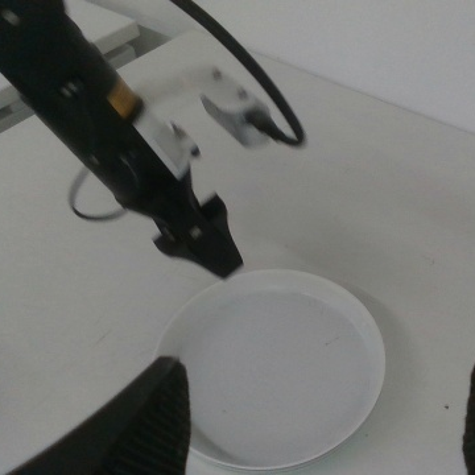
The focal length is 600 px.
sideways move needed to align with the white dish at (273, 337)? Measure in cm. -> 3.0cm left
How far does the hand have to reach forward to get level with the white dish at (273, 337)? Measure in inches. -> 14.0in
